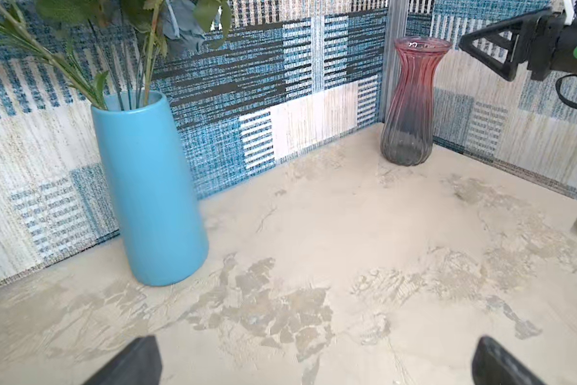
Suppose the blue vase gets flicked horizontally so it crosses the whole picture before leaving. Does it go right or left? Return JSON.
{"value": "right"}
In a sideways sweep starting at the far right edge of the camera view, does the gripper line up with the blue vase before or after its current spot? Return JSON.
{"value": "after"}
